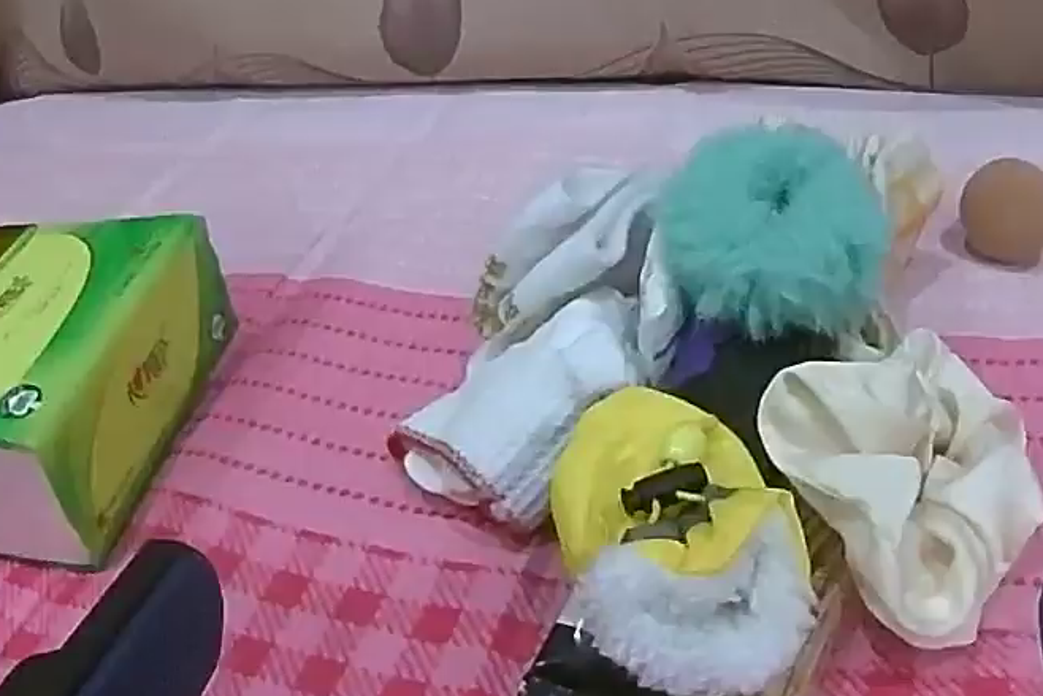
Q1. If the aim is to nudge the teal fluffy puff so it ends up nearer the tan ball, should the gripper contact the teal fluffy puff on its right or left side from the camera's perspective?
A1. left

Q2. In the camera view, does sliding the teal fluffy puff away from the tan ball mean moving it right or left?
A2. left

